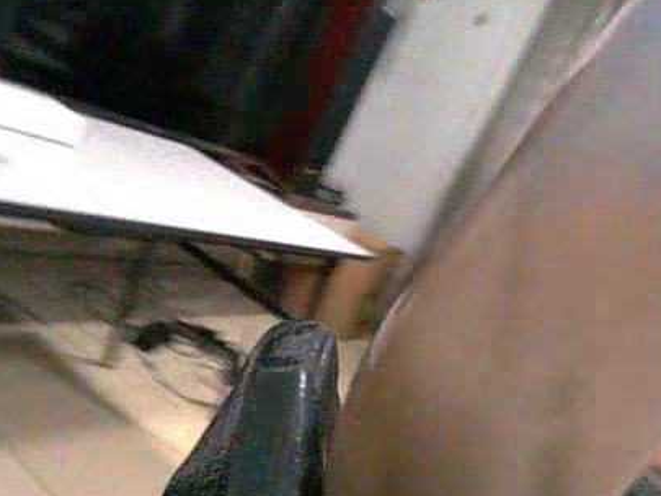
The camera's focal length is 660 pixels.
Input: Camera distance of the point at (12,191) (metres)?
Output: Roughly 0.775 m from the viewpoint.
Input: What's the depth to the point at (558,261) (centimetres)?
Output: The camera is 5.6 cm from the point at (558,261).
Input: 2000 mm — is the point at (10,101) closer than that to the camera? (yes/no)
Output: yes
